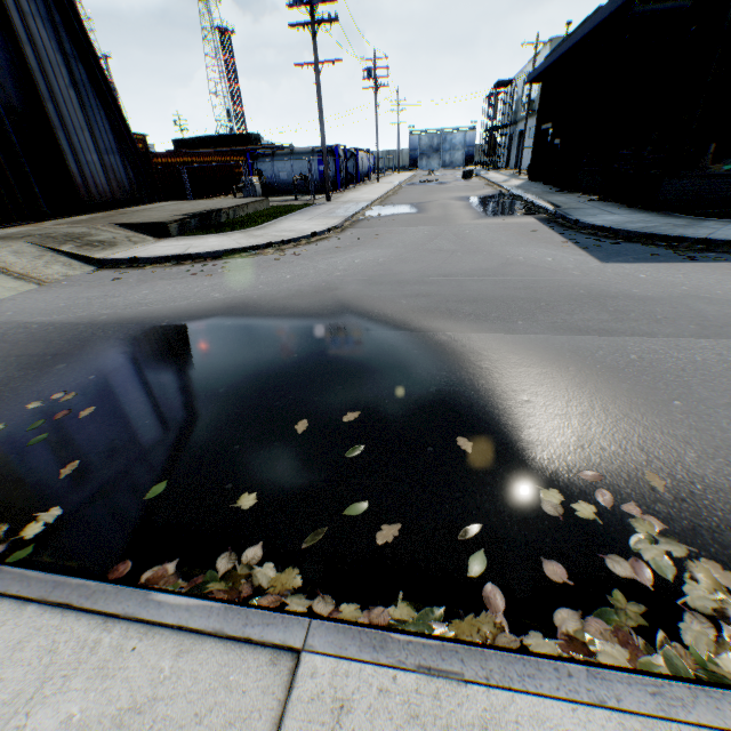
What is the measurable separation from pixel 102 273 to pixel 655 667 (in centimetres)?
1133

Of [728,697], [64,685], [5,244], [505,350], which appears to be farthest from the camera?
[5,244]

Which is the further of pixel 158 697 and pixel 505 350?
pixel 505 350

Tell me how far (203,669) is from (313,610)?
1.85 feet

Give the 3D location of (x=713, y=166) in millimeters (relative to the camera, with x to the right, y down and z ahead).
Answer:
(13560, -7771, 14250)

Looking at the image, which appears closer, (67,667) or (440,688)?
(440,688)

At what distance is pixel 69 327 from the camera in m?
5.88

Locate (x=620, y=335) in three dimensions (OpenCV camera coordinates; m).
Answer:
(3.22, -0.38, 4.61)

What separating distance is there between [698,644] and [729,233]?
34.1ft

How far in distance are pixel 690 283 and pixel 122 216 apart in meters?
17.5

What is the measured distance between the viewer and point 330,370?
4.21m

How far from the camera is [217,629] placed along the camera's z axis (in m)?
1.72

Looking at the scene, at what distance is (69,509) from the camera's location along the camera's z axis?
2637 mm

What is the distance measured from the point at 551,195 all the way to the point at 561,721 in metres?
20.0

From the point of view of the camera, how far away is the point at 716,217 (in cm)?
1026

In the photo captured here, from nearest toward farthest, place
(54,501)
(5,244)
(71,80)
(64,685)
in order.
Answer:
1. (64,685)
2. (54,501)
3. (5,244)
4. (71,80)

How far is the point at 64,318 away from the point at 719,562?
854 centimetres

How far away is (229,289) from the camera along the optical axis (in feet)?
23.8

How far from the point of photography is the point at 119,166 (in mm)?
17406

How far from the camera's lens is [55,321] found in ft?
20.2

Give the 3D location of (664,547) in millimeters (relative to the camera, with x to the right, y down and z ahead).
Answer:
(1757, 1072, 2150)

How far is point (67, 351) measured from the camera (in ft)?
16.6

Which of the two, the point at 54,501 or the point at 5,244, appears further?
the point at 5,244
